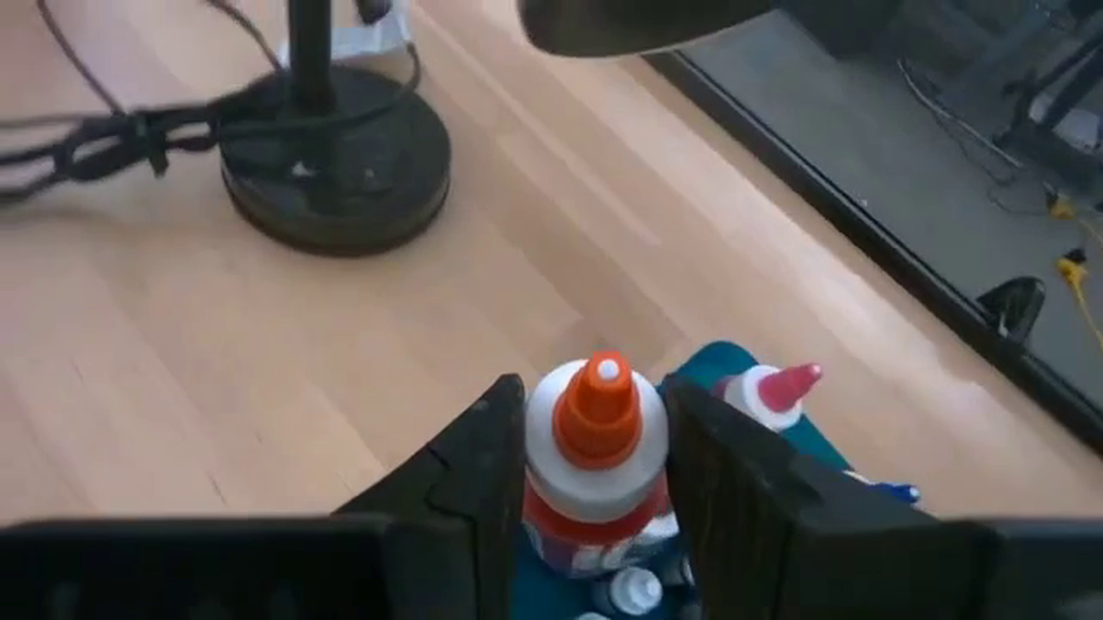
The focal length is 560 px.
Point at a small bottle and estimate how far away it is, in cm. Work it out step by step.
Position in the image: (629, 593)
Edges: (595, 591), (662, 591)
Apparent size = 662 − 595 = 67 px
Actual size ≈ 2.9 cm
Depth = focal length × actual size ÷ apparent size = 560 × 2.9 ÷ 67 = 24.2 cm
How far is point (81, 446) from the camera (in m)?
0.230
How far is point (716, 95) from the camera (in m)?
0.460
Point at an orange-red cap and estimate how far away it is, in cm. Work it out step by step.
Position in the image: (598, 421)
Edges: (556, 417), (637, 405)
Apparent size = √((637 − 556)² + (417 − 405)²) = 82 px
Actual size ≈ 1.5 cm
Depth = focal length × actual size ÷ apparent size = 560 × 1.5 ÷ 82 = 10.2 cm
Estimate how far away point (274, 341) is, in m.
0.274
